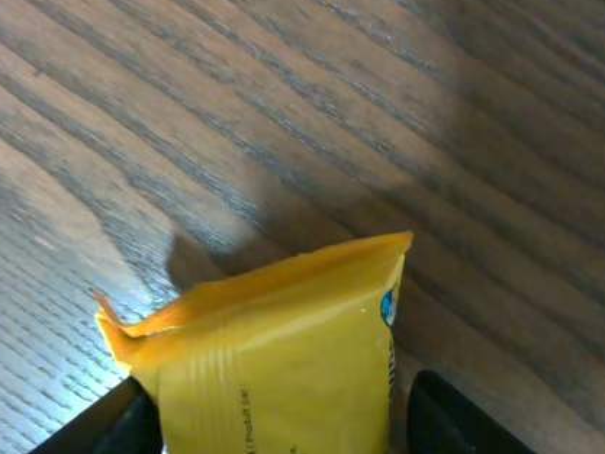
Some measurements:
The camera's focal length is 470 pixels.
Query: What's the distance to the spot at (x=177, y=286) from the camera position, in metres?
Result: 0.117 m
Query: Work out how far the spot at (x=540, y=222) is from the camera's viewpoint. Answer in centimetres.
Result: 11.4 cm
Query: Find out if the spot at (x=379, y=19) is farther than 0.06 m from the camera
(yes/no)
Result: yes
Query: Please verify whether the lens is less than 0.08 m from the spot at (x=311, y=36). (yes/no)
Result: no
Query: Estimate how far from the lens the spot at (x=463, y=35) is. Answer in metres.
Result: 0.114 m
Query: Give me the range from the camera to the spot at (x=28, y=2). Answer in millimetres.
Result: 117 mm
